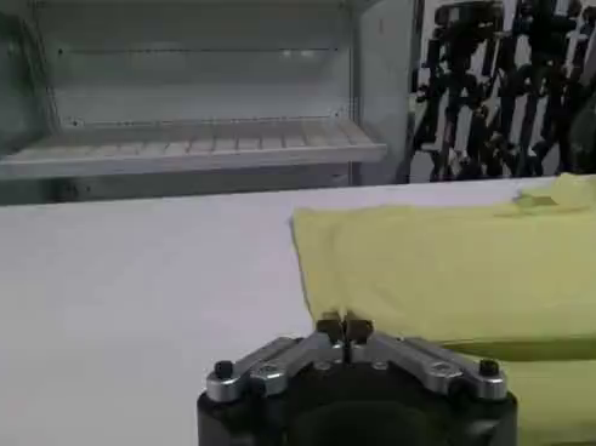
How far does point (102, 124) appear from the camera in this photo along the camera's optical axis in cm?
123.0

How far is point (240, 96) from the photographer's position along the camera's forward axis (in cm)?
125.0

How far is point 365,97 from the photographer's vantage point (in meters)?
1.134

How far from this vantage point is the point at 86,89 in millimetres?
1196

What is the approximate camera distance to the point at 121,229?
42.7cm

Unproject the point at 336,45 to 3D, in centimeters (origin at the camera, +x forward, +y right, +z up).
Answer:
(122.2, 12.0, 54.2)

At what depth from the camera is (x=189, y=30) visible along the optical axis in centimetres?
116.8

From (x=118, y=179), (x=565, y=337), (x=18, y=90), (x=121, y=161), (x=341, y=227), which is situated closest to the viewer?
(x=565, y=337)

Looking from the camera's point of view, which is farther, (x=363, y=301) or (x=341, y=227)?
(x=341, y=227)

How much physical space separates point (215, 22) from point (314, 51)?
299mm

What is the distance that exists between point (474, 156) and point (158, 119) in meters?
0.927

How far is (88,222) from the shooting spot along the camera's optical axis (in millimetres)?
449

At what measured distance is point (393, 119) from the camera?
926 millimetres

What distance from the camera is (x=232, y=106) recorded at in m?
1.258

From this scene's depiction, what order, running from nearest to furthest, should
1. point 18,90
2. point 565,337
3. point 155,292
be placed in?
point 565,337 < point 155,292 < point 18,90

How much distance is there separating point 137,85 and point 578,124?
142.0cm

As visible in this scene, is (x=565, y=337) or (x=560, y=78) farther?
(x=560, y=78)

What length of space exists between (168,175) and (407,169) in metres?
0.757

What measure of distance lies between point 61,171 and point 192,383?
0.847 m

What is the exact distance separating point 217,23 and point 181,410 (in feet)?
3.871

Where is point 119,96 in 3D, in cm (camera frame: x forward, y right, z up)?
(121.2, -52.5, 37.4)

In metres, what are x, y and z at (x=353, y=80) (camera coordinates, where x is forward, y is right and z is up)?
(1.253, 0.176, 0.446)

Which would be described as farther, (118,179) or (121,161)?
(118,179)
